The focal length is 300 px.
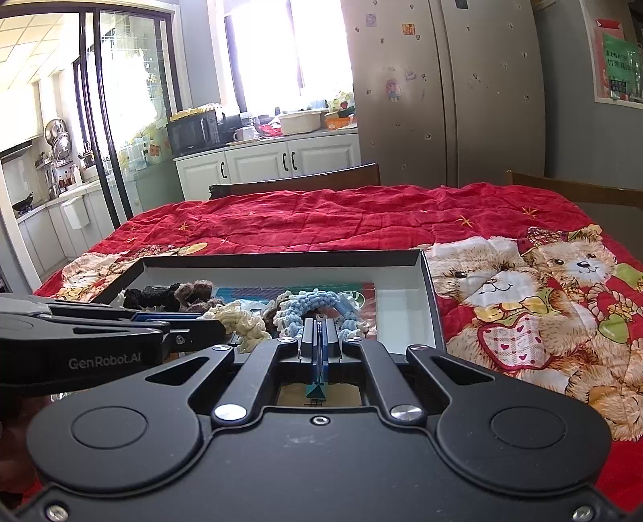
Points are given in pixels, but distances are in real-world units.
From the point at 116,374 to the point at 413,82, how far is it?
1351mm

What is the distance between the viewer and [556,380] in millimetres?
140

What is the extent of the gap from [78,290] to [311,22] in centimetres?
219.9

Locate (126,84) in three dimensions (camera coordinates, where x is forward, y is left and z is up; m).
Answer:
(1.555, 1.389, 1.212)

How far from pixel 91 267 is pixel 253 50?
2169 mm

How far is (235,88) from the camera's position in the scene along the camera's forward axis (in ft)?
6.728

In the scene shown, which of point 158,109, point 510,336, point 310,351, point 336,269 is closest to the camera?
point 310,351

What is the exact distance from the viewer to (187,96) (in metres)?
2.030

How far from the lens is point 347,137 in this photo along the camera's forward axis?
5.290 feet

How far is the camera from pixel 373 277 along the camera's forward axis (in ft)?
0.877

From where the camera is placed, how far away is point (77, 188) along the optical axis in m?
2.389

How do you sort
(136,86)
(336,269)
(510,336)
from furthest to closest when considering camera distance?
(136,86), (336,269), (510,336)

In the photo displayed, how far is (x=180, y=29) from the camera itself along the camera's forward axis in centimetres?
175.2

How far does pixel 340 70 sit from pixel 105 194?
177.8cm

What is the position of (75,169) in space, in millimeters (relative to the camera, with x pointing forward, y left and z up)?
(2609, 2950, 1008)

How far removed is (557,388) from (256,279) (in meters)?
0.275

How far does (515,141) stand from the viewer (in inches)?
42.27

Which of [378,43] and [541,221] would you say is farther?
[378,43]

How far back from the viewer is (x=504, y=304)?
21.7 centimetres

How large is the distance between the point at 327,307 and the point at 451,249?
173 millimetres

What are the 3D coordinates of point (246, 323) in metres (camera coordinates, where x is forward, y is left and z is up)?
(0.182, 0.047, -0.045)

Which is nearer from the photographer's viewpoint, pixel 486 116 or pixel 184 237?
pixel 184 237

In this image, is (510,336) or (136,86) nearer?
(510,336)
